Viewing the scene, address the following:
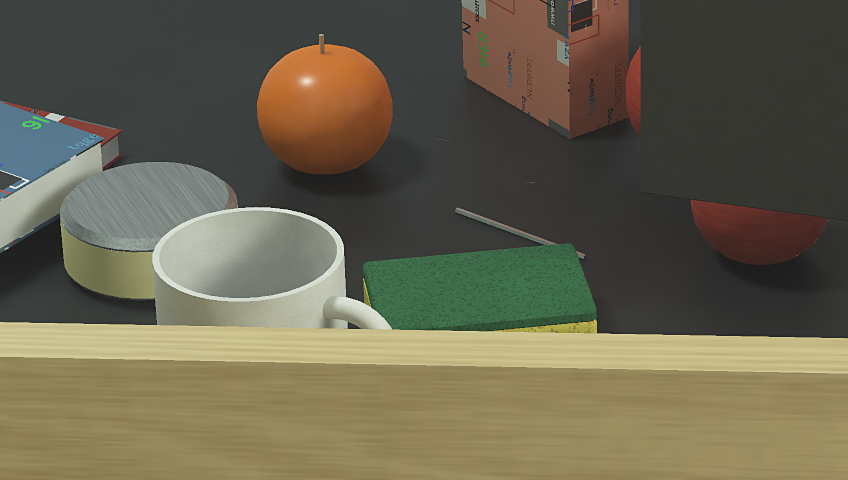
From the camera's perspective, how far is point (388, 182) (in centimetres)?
180.0

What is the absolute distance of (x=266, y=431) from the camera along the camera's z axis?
1.068 meters

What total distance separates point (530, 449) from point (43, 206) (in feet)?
2.338

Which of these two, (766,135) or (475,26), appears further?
(475,26)

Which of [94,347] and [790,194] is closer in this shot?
[94,347]

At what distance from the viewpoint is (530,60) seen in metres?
1.841

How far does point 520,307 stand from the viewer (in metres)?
1.632

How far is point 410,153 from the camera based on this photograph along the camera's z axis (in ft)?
5.991

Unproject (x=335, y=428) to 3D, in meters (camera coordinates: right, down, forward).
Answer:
(-0.026, 0.056, 1.065)

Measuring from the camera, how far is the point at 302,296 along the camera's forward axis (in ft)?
5.080

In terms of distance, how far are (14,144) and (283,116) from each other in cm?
13.3

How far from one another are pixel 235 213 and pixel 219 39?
35.2 centimetres

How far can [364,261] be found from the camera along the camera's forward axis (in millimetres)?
1730

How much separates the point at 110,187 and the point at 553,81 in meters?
0.245

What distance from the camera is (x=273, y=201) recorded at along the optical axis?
1.786m

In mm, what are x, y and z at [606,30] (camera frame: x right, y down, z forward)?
(92, -106, 1819)

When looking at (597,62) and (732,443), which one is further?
(597,62)
